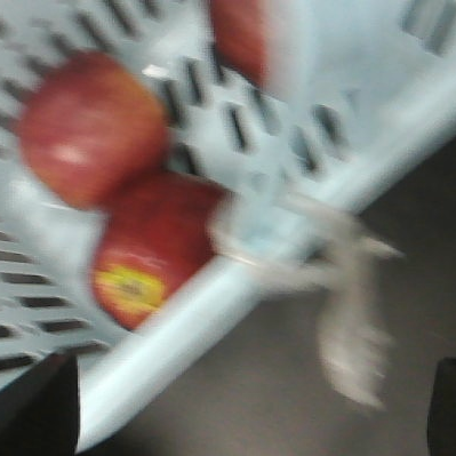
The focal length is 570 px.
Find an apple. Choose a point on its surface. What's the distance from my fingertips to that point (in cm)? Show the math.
Where the fingertips would meet: at (263, 397), depth ~ 12.0 cm
Apple: at (153, 247), depth ~ 25.8 cm
Forward = object depth - fingertip depth = 25.8 - 12.0 = 13.8 cm
Right of the fingertips ~ -5.0 cm
Down from the fingertips ~ -3.4 cm
Straight-line distance = sqrt(forward**2 + right**2 + down**2) = sqrt(13.8**2 + (-5.0)**2 + (-3.4)**2) = 15.1 cm
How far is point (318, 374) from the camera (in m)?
0.306
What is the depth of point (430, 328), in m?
0.303
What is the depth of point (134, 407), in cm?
19.2
